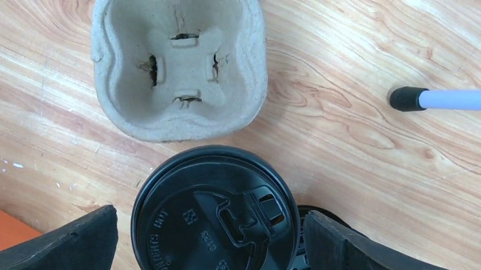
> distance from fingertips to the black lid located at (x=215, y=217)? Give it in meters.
Approx. 0.004 m.
